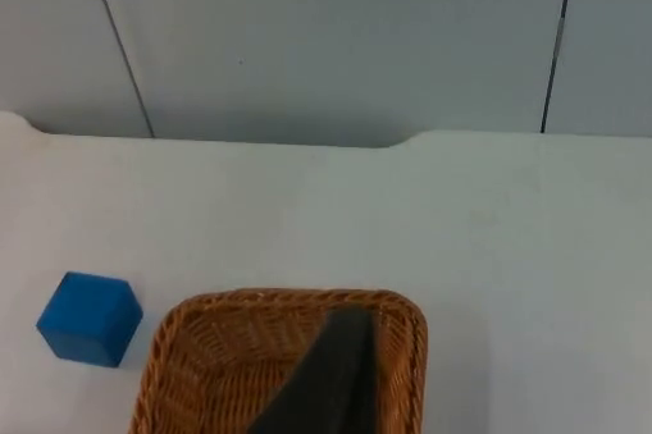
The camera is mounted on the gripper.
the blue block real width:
65 mm
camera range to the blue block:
568 mm
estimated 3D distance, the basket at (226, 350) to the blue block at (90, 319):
99 mm
